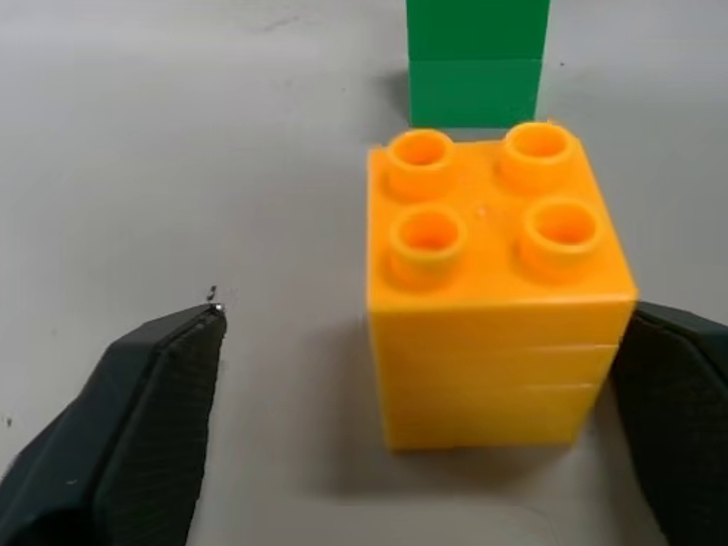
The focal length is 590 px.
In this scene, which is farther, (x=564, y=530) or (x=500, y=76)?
(x=500, y=76)

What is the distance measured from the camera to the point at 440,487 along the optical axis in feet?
0.31

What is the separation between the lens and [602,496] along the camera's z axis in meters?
0.09

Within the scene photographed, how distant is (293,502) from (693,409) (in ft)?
0.20

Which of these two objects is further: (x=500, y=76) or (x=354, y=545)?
(x=500, y=76)

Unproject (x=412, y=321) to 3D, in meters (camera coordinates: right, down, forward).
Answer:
(0.006, 0.006, 0.071)

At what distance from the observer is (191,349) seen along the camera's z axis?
0.08m

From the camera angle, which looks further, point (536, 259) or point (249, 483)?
point (249, 483)

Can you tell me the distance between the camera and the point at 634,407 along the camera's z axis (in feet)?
0.29

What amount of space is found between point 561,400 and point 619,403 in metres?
0.02

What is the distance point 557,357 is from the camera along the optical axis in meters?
0.07

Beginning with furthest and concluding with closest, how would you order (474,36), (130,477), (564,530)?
(474,36), (564,530), (130,477)

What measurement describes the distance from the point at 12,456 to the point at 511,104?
0.14 metres

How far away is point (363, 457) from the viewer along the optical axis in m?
0.10

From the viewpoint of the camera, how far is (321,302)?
12.3cm

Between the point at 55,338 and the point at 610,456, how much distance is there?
0.360 ft

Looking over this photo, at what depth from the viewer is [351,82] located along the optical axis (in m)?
0.18

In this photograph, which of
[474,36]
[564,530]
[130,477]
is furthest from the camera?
[474,36]

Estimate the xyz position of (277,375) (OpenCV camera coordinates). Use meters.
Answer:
(-0.017, 0.020, 0.111)

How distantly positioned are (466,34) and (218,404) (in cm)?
10.2

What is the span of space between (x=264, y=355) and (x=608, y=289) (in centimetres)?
6.9

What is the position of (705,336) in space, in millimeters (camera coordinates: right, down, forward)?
(44, 8, 75)

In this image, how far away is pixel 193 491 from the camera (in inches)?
3.38
